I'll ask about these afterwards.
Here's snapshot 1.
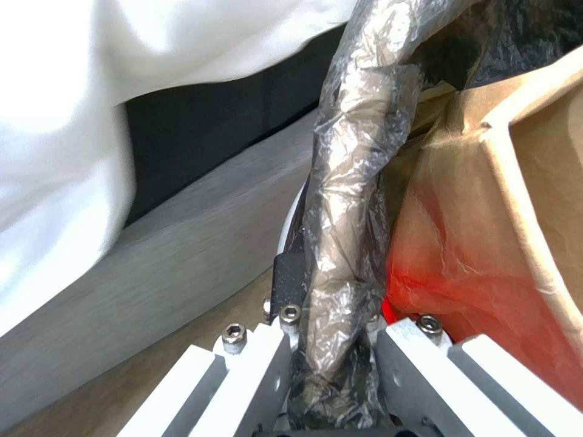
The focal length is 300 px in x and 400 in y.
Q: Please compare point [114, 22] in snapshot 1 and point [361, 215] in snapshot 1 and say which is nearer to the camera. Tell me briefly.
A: Point [361, 215] in snapshot 1, it seems.
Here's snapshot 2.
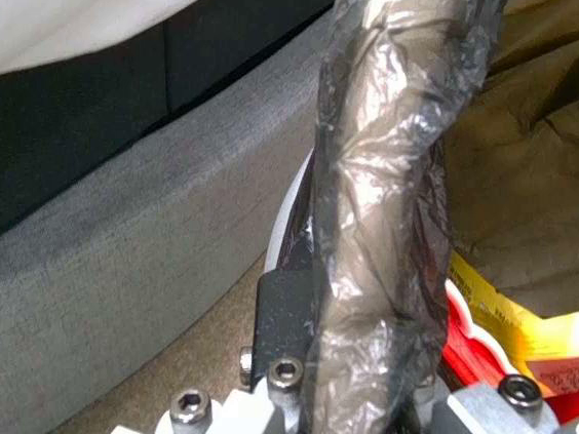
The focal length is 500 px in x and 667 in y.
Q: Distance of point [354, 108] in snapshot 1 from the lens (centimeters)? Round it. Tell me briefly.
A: Close to 10 cm.
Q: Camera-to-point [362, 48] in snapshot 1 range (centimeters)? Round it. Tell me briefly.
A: 10 cm from the camera.
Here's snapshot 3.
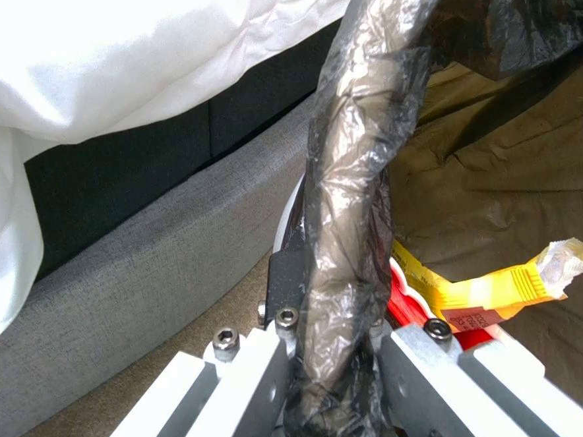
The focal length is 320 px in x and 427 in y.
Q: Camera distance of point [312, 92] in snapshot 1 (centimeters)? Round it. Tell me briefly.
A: Roughly 43 cm.
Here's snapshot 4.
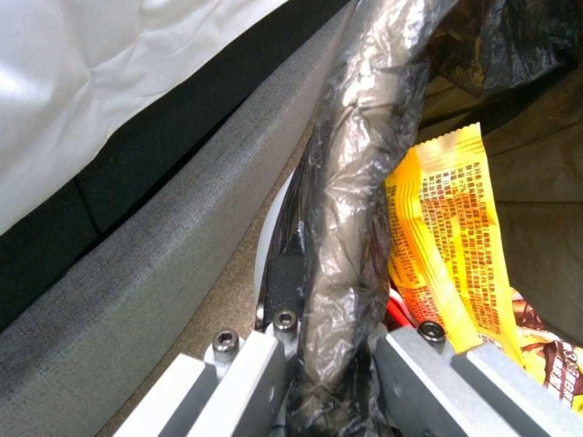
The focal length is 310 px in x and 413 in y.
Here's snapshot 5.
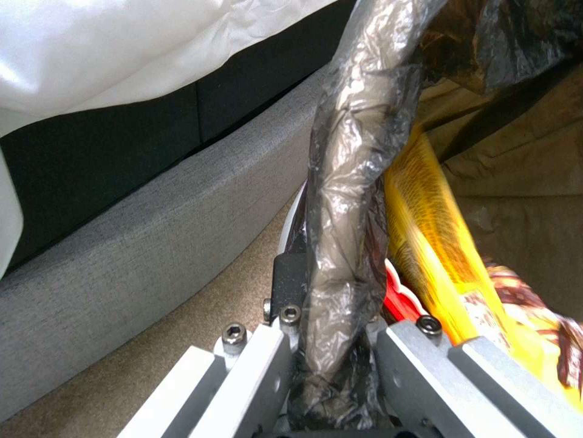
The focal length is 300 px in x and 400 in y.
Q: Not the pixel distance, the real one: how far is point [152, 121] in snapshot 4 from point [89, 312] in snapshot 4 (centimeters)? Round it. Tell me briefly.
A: Roughly 14 cm in a straight line.
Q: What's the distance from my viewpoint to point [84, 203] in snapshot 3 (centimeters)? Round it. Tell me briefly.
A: I'd say 29 cm.
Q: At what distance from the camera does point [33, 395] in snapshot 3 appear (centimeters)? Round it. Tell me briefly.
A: That's 35 cm.
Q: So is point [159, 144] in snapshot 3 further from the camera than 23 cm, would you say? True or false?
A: true
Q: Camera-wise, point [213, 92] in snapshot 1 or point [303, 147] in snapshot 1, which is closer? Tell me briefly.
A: That would be point [213, 92] in snapshot 1.
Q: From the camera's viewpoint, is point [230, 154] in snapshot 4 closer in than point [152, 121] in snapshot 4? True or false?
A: false
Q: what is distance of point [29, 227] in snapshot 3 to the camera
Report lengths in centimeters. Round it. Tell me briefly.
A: Somewhere near 18 cm.
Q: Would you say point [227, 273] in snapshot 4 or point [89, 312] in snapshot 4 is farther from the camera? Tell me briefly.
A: It's point [227, 273] in snapshot 4.
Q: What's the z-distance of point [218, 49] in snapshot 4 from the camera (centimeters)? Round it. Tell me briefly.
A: Around 26 cm.
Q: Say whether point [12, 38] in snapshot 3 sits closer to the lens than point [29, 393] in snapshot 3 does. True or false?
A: true
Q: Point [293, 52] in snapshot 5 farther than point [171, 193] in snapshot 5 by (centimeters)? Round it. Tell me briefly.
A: Estimated 9 cm.
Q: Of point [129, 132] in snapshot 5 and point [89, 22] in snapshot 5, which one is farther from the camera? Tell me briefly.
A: Point [129, 132] in snapshot 5 lies farther out.
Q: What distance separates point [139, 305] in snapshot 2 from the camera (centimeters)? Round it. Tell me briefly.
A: It's roughly 43 cm from the lens.
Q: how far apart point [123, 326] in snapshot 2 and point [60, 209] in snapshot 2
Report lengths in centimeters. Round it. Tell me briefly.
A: Approximately 11 cm.
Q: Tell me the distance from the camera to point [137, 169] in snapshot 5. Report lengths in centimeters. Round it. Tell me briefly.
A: The depth is 33 cm.
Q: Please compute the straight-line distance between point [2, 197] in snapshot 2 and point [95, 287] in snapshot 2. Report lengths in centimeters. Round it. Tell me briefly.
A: That's roughly 9 cm.
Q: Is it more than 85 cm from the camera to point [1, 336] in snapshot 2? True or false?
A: false
